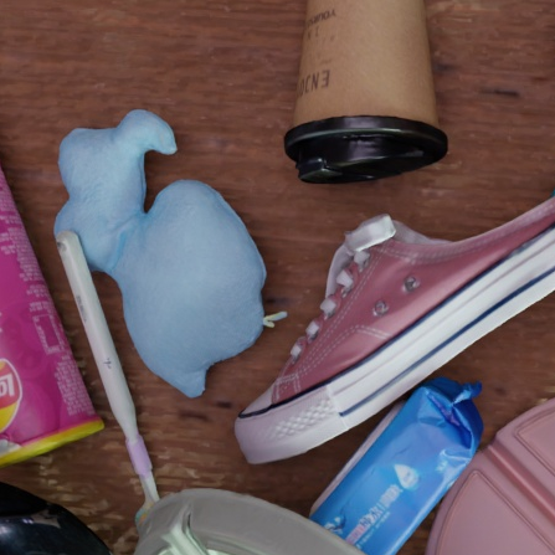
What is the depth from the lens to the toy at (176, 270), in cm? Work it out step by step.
Edges: (76, 128), (234, 357)
True size parallel to the image plane ≈ 16.3 cm
Size in pixels = √((234 − 76)² + (357 − 128)²) = 278 px
Focal length ≈ 1140 px
Depth = focal length × true size ÷ size in pixels = 1140 × 16.3 ÷ 278 = 66.8 cm
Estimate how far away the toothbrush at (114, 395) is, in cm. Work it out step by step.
Edges: (68, 231), (148, 510)
True size parallel to the image plane ≈ 17.2 cm
Size in pixels = √((148 − 68)² + (510 − 231)²) = 290 px
Depth = focal length × true size ÷ size in pixels = 1140 × 17.2 ÷ 290 = 67.6 cm
